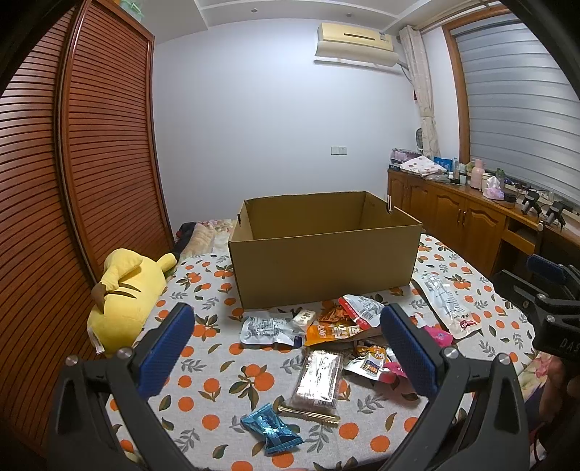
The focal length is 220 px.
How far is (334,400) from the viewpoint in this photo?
0.586 ft

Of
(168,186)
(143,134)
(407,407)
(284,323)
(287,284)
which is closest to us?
(407,407)

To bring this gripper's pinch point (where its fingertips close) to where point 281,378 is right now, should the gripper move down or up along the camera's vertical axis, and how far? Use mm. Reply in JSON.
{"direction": "down", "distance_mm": 127}

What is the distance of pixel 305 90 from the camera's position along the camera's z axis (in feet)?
5.92

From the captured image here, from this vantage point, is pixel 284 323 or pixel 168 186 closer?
pixel 284 323

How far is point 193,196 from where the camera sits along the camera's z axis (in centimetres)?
211.2

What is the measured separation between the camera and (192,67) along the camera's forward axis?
1.55 meters

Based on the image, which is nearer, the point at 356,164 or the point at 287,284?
the point at 287,284

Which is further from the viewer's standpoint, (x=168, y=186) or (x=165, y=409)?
(x=168, y=186)

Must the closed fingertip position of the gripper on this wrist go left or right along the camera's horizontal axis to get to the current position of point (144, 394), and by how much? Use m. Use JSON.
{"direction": "left", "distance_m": 0.050}

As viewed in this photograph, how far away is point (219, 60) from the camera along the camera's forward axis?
1564 mm

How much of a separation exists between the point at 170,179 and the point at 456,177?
2.70m

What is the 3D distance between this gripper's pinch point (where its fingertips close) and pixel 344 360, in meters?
0.17

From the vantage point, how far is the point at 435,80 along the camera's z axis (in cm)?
141.4

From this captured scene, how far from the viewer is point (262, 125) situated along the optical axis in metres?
1.92

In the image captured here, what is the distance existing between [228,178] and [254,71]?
111.4cm

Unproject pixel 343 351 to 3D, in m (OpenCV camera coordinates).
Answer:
(0.070, 0.140, 0.253)

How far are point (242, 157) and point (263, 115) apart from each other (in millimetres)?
461

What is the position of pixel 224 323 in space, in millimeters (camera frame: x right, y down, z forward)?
(-98, 127, 316)

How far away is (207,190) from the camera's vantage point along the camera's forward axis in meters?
2.11

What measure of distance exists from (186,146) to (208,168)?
1.064ft

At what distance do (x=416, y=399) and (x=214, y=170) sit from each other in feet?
7.32

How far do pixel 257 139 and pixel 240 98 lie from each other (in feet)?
1.51

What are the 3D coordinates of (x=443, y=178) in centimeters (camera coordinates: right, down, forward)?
(132.3, -53.2, 151.4)

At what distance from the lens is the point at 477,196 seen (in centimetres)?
109.1

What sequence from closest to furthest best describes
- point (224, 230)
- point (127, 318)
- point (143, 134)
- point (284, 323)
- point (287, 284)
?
point (284, 323), point (287, 284), point (127, 318), point (143, 134), point (224, 230)

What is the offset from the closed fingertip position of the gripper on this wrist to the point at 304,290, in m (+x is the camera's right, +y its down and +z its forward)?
(0.025, 0.042, 0.210)
